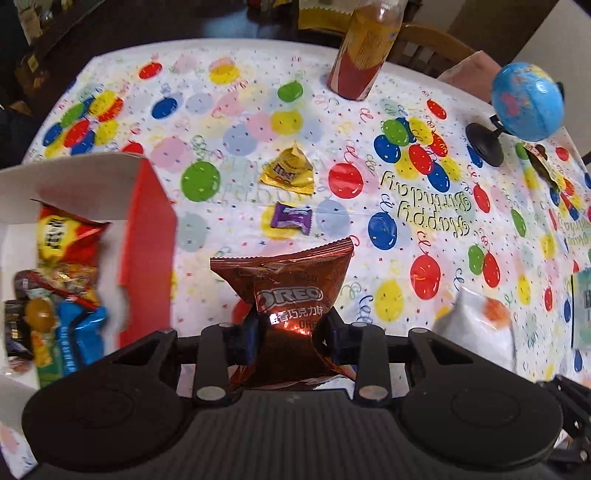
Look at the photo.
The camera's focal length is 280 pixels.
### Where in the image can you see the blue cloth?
No blue cloth visible.

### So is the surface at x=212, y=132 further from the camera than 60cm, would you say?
No.

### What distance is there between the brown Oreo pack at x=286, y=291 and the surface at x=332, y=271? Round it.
3cm.

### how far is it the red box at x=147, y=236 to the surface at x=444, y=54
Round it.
91cm.

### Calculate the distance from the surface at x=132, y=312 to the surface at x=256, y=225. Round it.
16cm.

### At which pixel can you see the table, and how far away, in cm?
x=239, y=110, 33cm

